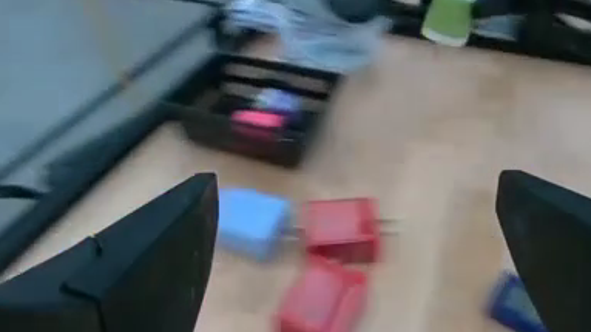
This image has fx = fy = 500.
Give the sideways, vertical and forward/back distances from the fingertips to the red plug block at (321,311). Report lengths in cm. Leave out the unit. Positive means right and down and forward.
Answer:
[-0.3, +17.6, +15.4]
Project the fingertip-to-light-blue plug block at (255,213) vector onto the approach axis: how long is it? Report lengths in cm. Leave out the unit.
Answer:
23.7
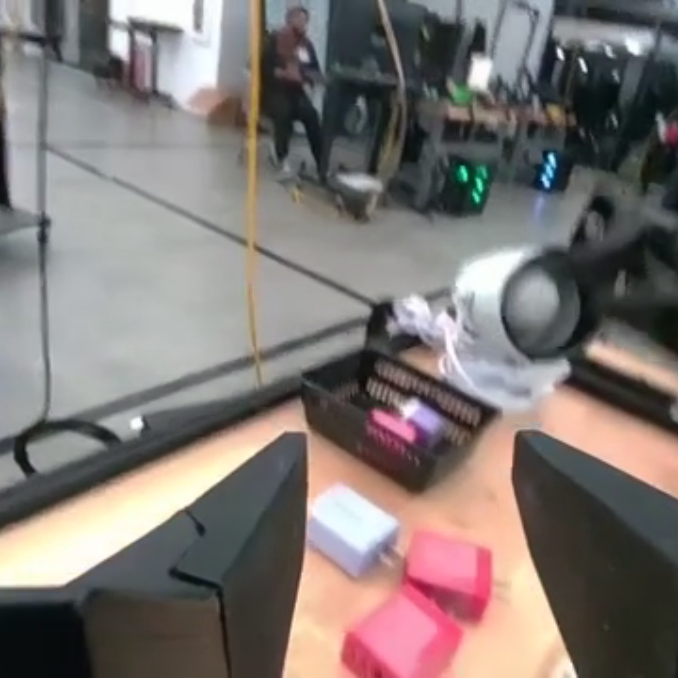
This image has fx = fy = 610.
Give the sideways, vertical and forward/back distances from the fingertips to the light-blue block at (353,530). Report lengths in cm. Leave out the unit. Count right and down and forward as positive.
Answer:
[-1.0, +20.3, +25.0]
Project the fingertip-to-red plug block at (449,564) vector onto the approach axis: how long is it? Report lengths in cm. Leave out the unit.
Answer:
23.2
